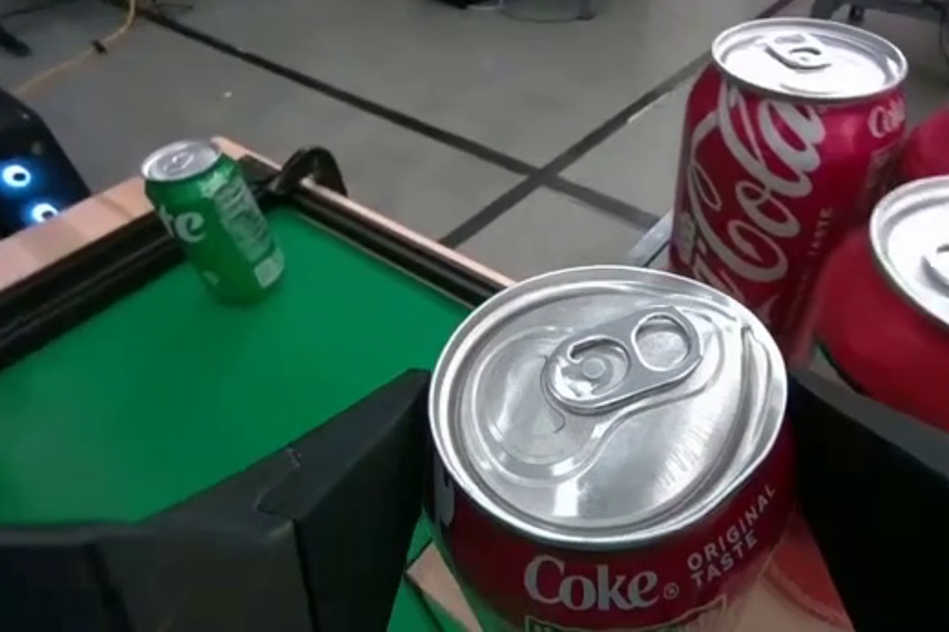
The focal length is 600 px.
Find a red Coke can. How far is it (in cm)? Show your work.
Pixel: (608, 459)
Edge pixels: (431, 448), (791, 448)
Size in pixels = 791 − 431 = 360 px
Actual size ≈ 5.4 cm
Distance = focal length × actual size / size in pixels = 600 × 5.4 / 360 = 9.0 cm
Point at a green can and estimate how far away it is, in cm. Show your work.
Pixel: (214, 220)
Edge pixels: (175, 143), (252, 298)
Size in pixels = √((252 − 175)² + (298 − 143)²) = 173 px
Actual size ≈ 12.9 cm
Distance = focal length × actual size / size in pixels = 600 × 12.9 / 173 = 44.7 cm
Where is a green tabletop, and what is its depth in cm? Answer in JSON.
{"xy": [146, 404], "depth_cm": 42.5}
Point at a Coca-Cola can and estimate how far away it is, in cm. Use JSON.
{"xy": [782, 148], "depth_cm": 16.3}
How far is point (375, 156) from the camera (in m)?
2.17
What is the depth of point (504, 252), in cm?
177.5
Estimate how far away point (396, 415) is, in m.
0.08
